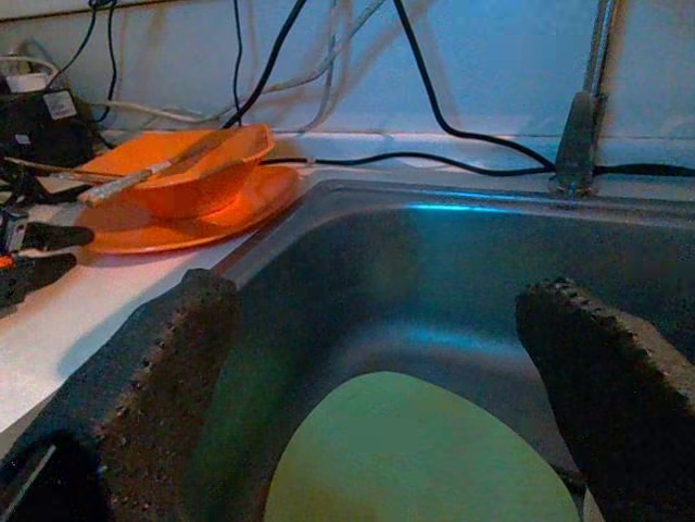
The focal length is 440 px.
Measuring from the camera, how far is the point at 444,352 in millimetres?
443

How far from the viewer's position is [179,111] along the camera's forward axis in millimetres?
588

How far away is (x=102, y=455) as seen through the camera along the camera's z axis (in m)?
0.054

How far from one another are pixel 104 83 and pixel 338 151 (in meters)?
0.370

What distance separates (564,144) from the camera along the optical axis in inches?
14.67

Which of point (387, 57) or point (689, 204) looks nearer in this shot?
point (689, 204)

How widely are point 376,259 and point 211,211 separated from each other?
168 mm

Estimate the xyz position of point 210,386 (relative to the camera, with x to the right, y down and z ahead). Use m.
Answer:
(-0.027, 0.026, 0.085)

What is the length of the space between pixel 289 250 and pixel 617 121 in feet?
1.094

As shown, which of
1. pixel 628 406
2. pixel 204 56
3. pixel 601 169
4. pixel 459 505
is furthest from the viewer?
pixel 204 56

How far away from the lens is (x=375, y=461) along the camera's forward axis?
1.143 feet

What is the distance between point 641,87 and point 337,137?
307 millimetres

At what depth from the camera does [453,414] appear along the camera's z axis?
1.260 feet

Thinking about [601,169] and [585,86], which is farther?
[601,169]

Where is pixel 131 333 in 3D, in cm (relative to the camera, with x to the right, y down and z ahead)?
(-3.5, 1.3, 6.9)

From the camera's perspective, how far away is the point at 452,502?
0.318m

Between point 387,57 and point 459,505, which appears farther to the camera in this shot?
point 387,57

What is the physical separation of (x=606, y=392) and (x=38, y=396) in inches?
10.71

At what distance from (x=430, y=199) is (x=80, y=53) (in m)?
0.543

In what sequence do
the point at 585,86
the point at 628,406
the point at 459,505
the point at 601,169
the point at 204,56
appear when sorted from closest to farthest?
the point at 628,406
the point at 459,505
the point at 585,86
the point at 601,169
the point at 204,56

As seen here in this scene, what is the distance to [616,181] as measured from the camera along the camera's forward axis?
408 millimetres

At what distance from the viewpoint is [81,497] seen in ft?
0.178

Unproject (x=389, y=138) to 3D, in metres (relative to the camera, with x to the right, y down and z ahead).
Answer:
(0.048, -0.131, 0.500)
